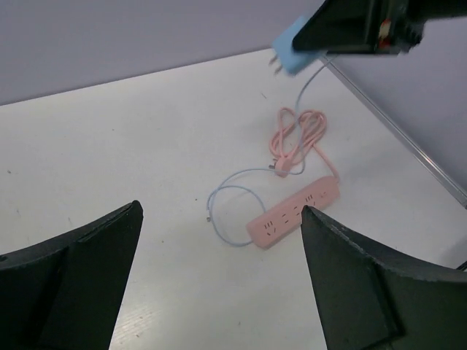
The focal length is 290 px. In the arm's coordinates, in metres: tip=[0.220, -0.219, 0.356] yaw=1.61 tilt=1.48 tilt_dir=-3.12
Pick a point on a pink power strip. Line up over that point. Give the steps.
Pink power strip: pixel (271, 226)
Going straight down, the gripper lands at: (192, 315)
Error right in the picture ≈ 0.123 m
Error up in the picture ≈ 0.138 m
Picture right, in the arm's axes = (cos(yaw), sin(yaw)) = (cos(1.61), sin(1.61)) = (-0.039, 0.999)
Picture up, in the arm's axes = (-sin(yaw), cos(yaw)) = (-0.999, -0.039)
Move = error right × picture right + error up × picture up = 0.123 × (-0.039, 0.999) + 0.138 × (-0.999, -0.039) = (-0.143, 0.117) m
Target = tip + move = (0.220, -0.219) + (-0.143, 0.117) = (0.077, -0.102) m
Length of the move = √((-0.143)² + 0.117²) = 0.185 m
Already lined up (within 0.02 m)? 0.185 ≥ 0.02, so no
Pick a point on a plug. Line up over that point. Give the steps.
Plug: pixel (294, 61)
Going straight down, the gripper lands at: (192, 315)
Error right in the picture ≈ 0.076 m
Error up in the picture ≈ 0.204 m
Picture right, in the arm's axes = (cos(yaw), sin(yaw)) = (cos(1.61), sin(1.61)) = (-0.039, 0.999)
Picture up, in the arm's axes = (-sin(yaw), cos(yaw)) = (-0.999, -0.039)
Move = error right × picture right + error up × picture up = 0.076 × (-0.039, 0.999) + 0.204 × (-0.999, -0.039) = (-0.207, 0.068) m
Target = tip + move = (0.220, -0.219) + (-0.207, 0.068) = (0.013, -0.151) m
Length of the move = √((-0.207)² + 0.068²) = 0.218 m
Already lined up (within 0.02 m)? 0.218 ≥ 0.02, so no
